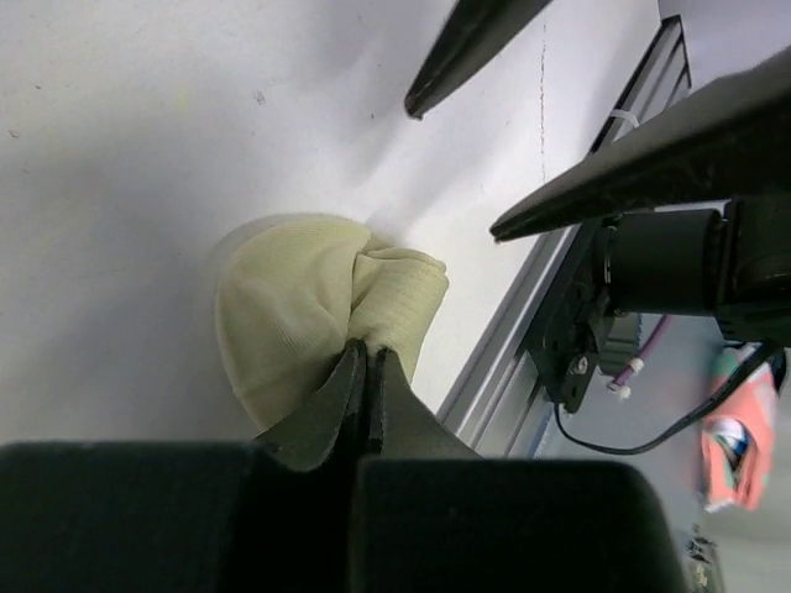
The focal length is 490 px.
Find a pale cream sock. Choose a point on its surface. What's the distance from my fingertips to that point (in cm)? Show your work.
Where the fingertips would meet: at (374, 357), depth ≈ 14.9 cm
Pale cream sock: at (314, 283), depth ≈ 14.4 cm
Forward = object depth - fingertip depth = 14.4 - 14.9 = -0.5 cm
Right of the fingertips ≈ -1.8 cm
Down from the fingertips ≈ -2.2 cm
Straight-line distance = √(forward² + right² + down²) = √((-0.5)² + (-1.8)² + (-2.2)²) = 2.9 cm
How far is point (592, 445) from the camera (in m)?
0.32
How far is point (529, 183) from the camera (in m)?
0.26
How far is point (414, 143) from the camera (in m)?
0.19
